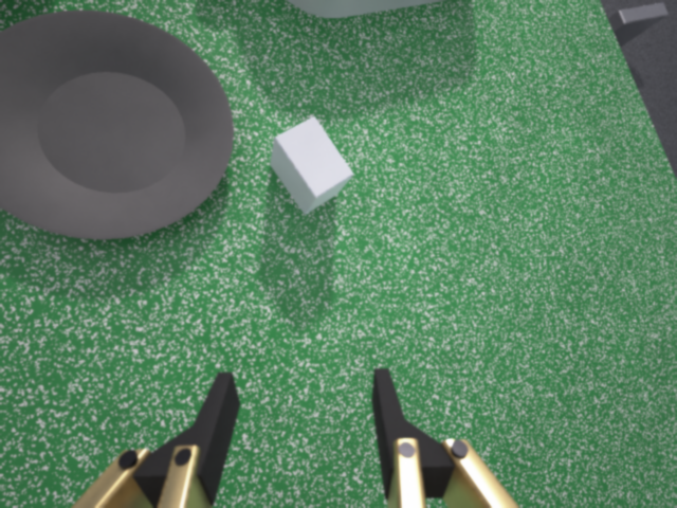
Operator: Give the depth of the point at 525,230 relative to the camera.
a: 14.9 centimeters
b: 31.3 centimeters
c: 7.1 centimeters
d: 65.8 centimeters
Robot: b
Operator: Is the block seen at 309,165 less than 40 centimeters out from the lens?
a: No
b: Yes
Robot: b
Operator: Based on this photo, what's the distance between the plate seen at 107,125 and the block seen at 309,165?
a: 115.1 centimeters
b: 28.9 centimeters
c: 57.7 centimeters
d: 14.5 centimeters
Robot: d
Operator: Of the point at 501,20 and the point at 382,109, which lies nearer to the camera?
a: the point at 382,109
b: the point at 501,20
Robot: a
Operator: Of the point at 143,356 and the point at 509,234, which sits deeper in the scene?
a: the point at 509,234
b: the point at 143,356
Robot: a
